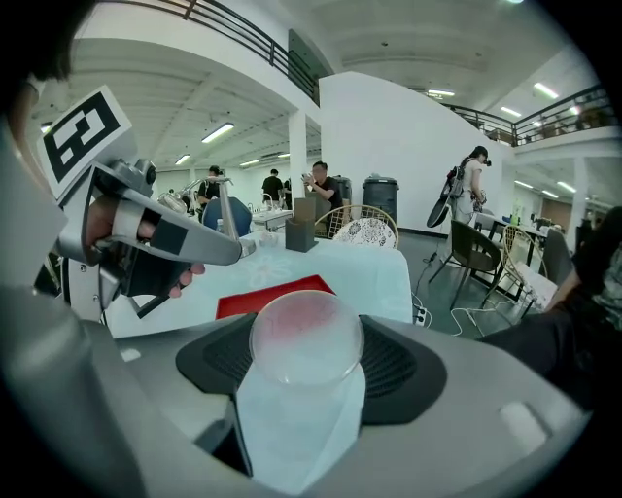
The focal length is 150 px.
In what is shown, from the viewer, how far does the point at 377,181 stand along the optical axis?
6.604 ft

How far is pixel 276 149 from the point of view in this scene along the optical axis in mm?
4125

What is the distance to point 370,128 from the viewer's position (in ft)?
7.395

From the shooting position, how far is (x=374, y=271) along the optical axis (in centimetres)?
32.3

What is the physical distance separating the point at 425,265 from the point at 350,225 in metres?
1.356

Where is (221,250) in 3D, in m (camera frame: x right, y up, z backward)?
(-0.070, -0.004, -0.106)

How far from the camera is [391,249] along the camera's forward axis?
1.402ft

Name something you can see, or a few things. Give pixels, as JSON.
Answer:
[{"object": "cup", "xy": [303, 362]}]

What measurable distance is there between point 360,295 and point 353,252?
19.0 centimetres

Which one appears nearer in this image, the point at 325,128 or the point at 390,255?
the point at 390,255

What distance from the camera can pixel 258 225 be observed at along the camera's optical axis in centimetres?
201.2

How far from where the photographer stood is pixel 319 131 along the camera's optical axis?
3026 mm

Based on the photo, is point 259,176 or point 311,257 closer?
point 311,257

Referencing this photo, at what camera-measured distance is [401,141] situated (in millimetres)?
2087

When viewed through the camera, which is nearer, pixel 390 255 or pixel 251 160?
pixel 390 255

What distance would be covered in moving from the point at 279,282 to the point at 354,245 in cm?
28.2

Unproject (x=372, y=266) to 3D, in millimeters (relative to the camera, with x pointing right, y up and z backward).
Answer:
(158, -53, -347)

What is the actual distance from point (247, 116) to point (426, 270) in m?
4.134
